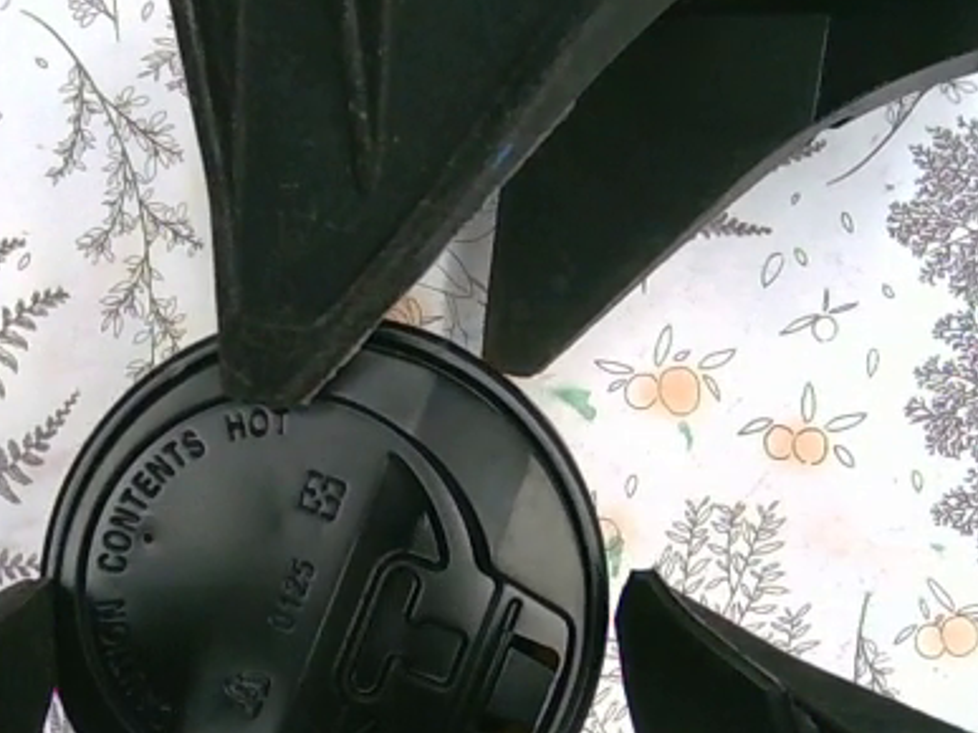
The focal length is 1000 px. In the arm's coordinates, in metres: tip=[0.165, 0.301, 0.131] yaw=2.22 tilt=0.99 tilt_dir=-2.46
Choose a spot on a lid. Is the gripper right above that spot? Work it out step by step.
Lid: at (337, 602)
Spot straight below the gripper: (337, 603)
Error right in the image ≈ 0.001 m
Error up in the image ≈ 0.001 m
Image right, in the arm's axes = (cos(yaw), sin(yaw)) = (cos(2.22), sin(2.22)) = (-0.605, 0.797)
Image up, in the arm's axes = (-sin(yaw), cos(yaw)) = (-0.797, -0.605)
Move = error right * image right + error up * image up = 0.001 * (-0.605, 0.797) + 0.001 * (-0.797, -0.605) = (-0.001, 0.000) m
Goal = tip + move = (0.165, 0.301) + (-0.001, 0.000) = (0.164, 0.301) m
Distance to move = sqrt((-0.001)^2 + 0.000^2) = 0.001 m
Lined up (within 0.02 m)? 0.001 < 0.02, so yes
